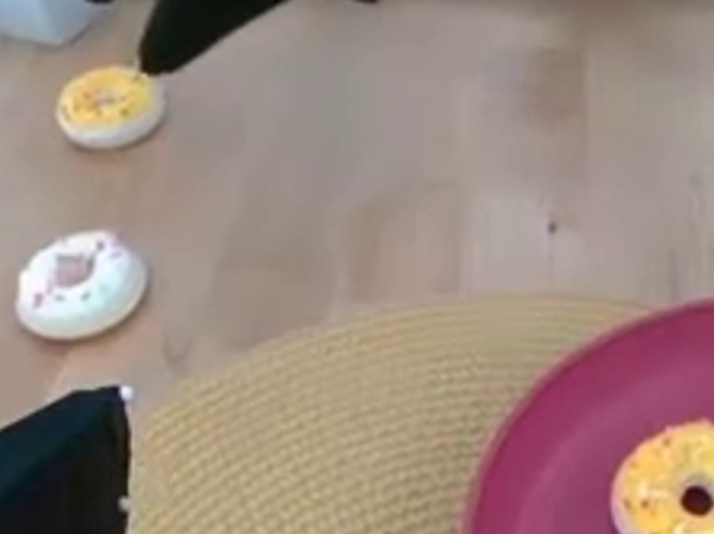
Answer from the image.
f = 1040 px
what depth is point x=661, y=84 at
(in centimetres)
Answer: 46.5 centimetres
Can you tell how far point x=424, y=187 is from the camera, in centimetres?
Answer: 43.4 centimetres
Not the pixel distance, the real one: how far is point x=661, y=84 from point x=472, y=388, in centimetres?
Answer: 19.4 centimetres
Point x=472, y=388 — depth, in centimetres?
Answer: 35.5 centimetres
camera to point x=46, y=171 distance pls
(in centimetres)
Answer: 46.8 centimetres
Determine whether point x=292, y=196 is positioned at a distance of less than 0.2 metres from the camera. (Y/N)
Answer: N
